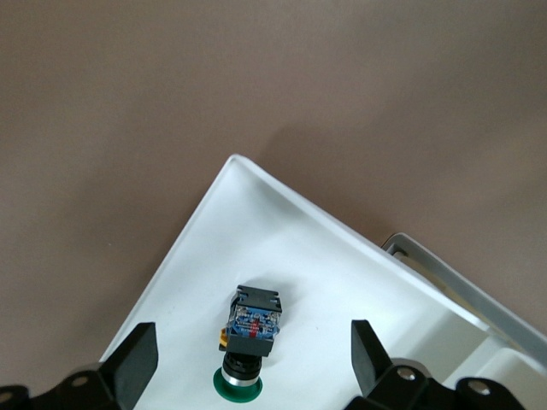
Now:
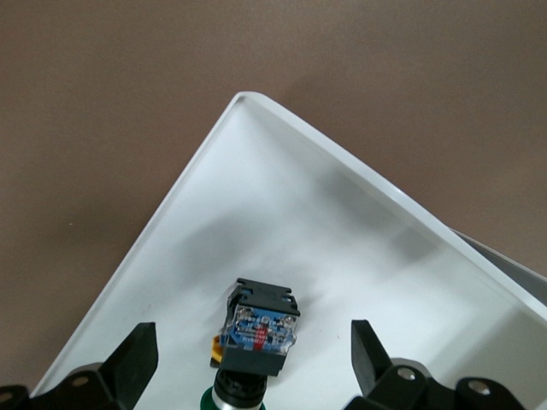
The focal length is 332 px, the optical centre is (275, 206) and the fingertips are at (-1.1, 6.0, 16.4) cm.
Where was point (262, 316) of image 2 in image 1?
[254, 313]
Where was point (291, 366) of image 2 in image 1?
[282, 350]
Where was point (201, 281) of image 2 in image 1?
[210, 288]
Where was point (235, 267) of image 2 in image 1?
[235, 278]
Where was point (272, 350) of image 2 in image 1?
[263, 337]
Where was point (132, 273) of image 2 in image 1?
[160, 284]
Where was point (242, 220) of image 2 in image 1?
[238, 244]
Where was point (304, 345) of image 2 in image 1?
[291, 334]
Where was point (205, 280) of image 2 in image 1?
[213, 287]
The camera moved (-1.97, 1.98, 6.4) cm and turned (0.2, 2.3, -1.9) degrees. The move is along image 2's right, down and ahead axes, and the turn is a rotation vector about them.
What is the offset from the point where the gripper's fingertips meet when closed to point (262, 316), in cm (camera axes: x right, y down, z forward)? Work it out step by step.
In image 1: (254, 313)
Lens distortion: small
With the camera's turn undone = (254, 313) rotated by (-0.2, -2.3, 1.9) degrees = (237, 314)
Disparity in x = 237 - 262 = -25 px
Pixels from centre = 237 - 275 = -38 px
Depth = (focal length * move right - pixels from centre * move ahead) / disparity = (332 * (-1.97) - (-38) * 6.4) / (-25) = (-654.04 - (-243.2)) / (-25) = -410.84 / (-25) = 16.4 cm
Right of the camera = (x - centre x) * depth / focal length = (262 - 275) * 16.4 / 332 = -0.6 cm
Down from the camera = (y - centre y) * depth / focal length = (316 - 206) * 16.4 / 332 = 5.4 cm
Offset = (right, down, depth) - fingertips = (-0.6, 5.4, 16.4) - (-1.1, 6.0, 16.4) = (0.5, -0.6, 0.0) cm
Would the fingertips close on that exact spot? yes
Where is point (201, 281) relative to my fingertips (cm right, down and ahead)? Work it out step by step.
In image 1: (210, 288)
Lens distortion: small
With the camera's turn undone = (210, 288) rotated by (-0.2, -2.3, 1.9) degrees = (193, 288)
Disparity in x = 193 - 201 = -8 px, too small to triangulate
Estimated depth: about 18.5 cm
Right of the camera = (x - centre x) * depth / focal length = (201 - 275) * 18.5 / 332 = -4.1 cm
Down from the camera = (y - centre y) * depth / focal length = (281 - 206) * 18.5 / 332 = 4.2 cm
Offset = (right, down, depth) - fingertips = (-4.1, 4.2, 18.5) - (-1.1, 6.0, 16.4) = (-3.0, -1.8, 2.1) cm
Would the fingertips close on that exact spot? no
